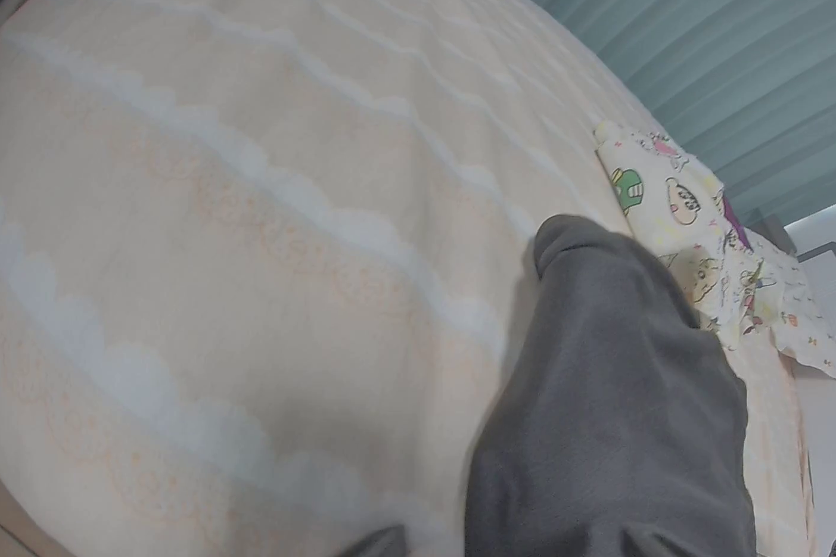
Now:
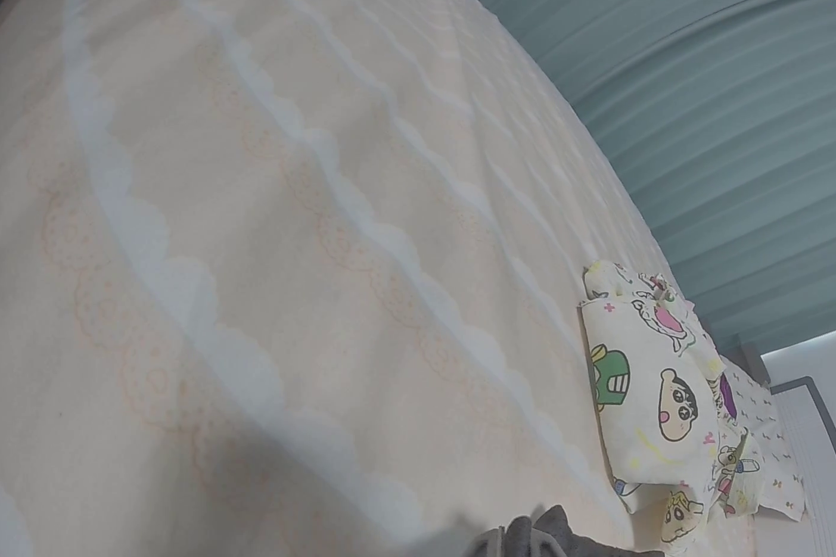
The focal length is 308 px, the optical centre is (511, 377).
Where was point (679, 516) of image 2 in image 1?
[702, 275]
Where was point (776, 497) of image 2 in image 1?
[813, 354]
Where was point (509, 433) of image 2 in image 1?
[570, 203]
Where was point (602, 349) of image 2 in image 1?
[619, 172]
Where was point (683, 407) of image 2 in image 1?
[687, 202]
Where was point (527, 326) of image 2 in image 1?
[564, 153]
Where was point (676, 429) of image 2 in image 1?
[686, 217]
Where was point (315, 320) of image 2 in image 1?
[458, 130]
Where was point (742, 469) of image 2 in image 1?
[761, 284]
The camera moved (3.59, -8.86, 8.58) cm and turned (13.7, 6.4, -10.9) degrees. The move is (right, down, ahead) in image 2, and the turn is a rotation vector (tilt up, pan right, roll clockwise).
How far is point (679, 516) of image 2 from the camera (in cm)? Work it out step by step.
In image 1: (702, 275)
Lens distortion: too large to triangulate
Depth ~ 17.4 cm
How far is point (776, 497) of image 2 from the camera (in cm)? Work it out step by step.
In image 1: (813, 354)
Lens distortion: too large to triangulate
Depth ~ 78.5 cm
